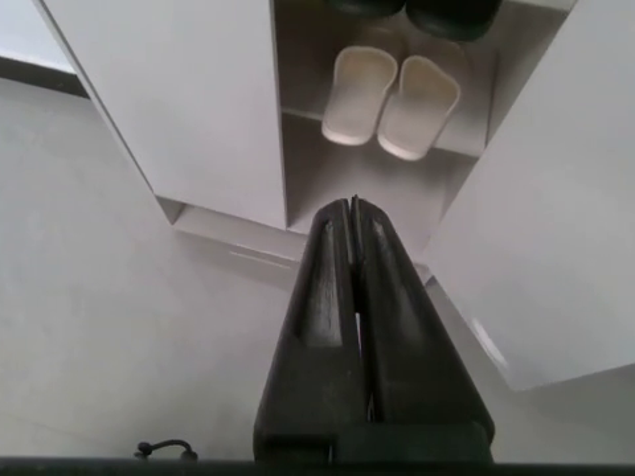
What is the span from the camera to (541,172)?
0.47 metres

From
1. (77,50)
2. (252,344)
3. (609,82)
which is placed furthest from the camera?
(252,344)

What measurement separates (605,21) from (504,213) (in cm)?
25.2

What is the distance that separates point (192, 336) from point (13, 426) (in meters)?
0.37

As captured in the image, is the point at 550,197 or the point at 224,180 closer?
the point at 550,197

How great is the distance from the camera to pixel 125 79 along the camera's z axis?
570 mm

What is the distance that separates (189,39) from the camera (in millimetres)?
480

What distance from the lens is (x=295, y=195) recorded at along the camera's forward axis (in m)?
0.87

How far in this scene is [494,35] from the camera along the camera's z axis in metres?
0.70

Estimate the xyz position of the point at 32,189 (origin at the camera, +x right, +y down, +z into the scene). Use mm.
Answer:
(-696, -118, 1055)

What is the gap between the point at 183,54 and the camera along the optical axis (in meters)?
0.50

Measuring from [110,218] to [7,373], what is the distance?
382 mm

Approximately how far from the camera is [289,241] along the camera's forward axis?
3.232 ft

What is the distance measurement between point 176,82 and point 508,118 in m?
0.40

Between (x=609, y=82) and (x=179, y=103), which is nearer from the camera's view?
(x=609, y=82)

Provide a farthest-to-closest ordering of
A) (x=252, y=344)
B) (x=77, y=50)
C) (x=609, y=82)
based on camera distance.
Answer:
1. (x=252, y=344)
2. (x=77, y=50)
3. (x=609, y=82)

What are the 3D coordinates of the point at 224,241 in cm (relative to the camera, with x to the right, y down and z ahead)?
(-21.1, 0.7, 98.5)

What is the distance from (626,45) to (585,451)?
2.655 ft

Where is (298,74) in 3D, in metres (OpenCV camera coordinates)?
(-0.030, -0.255, 0.672)

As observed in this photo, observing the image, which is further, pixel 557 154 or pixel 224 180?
pixel 224 180

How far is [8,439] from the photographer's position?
0.84m

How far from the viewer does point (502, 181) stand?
0.54 m

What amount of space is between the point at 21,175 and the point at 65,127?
163 millimetres
